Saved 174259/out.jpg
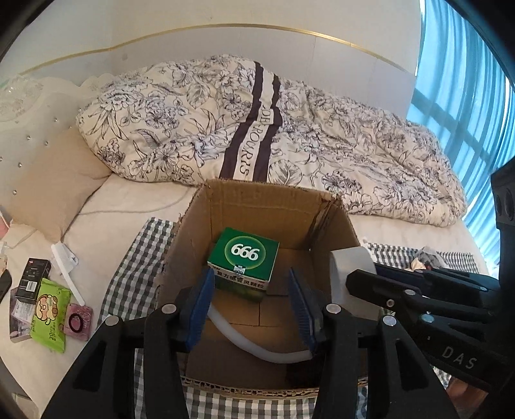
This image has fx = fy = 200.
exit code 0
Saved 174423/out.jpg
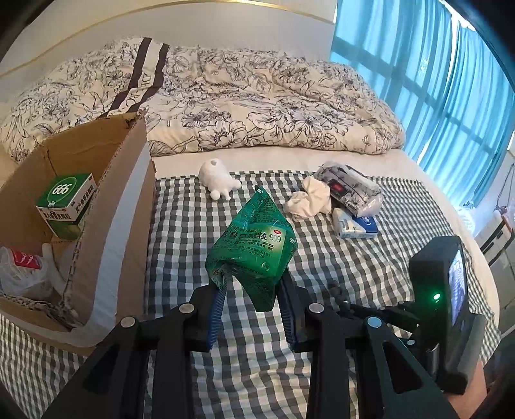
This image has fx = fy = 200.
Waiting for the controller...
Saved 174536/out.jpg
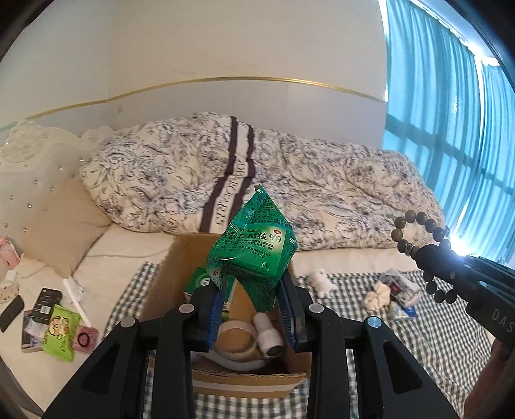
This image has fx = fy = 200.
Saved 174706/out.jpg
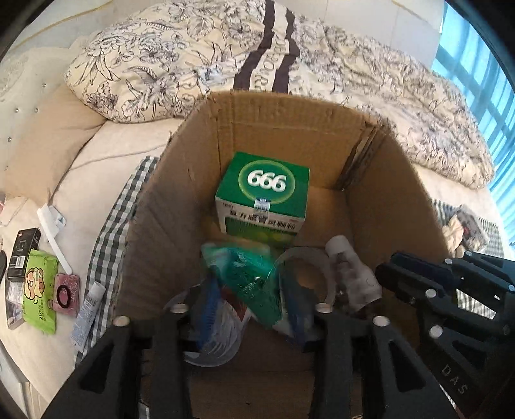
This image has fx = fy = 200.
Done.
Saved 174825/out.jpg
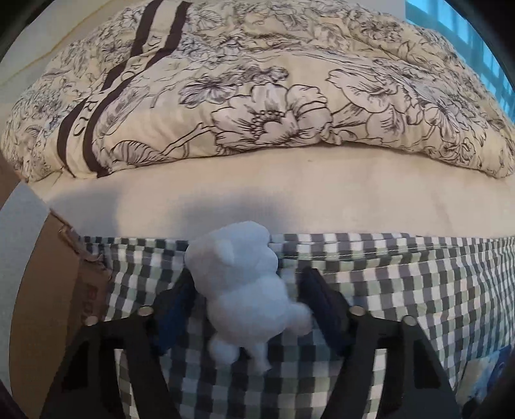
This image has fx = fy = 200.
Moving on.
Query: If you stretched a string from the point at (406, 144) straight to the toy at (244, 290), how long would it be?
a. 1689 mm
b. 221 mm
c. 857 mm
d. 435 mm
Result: b.
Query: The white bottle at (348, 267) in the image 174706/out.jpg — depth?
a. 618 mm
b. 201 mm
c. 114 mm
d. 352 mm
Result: b.
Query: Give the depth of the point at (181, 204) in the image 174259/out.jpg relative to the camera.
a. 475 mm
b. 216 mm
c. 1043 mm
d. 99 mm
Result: a.
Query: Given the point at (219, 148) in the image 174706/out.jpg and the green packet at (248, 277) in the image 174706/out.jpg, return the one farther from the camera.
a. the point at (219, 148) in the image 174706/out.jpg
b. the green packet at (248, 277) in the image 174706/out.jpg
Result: a.
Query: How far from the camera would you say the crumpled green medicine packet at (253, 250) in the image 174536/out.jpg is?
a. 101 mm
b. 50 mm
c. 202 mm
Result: a.
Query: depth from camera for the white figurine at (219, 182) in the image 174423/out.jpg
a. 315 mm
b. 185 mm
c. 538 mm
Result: a.
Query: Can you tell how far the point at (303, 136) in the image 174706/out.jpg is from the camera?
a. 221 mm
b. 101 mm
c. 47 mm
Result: a.
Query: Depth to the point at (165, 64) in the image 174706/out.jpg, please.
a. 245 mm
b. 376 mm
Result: b.
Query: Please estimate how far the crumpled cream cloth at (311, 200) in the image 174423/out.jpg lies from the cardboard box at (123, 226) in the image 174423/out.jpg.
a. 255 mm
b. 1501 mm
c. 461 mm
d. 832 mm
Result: a.
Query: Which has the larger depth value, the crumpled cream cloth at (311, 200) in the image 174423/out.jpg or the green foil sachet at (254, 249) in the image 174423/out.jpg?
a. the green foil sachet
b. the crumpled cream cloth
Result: b.
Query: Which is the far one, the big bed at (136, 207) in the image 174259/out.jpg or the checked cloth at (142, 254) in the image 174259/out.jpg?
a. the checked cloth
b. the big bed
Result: b.
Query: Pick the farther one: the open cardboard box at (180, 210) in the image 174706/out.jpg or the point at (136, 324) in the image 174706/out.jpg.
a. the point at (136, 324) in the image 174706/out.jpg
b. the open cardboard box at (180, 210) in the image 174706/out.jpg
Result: b.
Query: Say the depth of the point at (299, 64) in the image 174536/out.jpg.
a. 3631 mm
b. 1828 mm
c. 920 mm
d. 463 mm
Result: c.
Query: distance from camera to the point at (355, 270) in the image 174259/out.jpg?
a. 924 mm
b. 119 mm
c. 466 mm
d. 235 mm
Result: b.
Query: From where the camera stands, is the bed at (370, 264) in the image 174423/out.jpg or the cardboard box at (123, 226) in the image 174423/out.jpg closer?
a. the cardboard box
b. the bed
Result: a.
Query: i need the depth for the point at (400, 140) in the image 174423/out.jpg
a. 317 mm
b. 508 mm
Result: b.
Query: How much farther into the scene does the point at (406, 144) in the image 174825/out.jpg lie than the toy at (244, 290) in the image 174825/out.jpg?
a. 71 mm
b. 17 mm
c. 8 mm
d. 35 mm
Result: a.
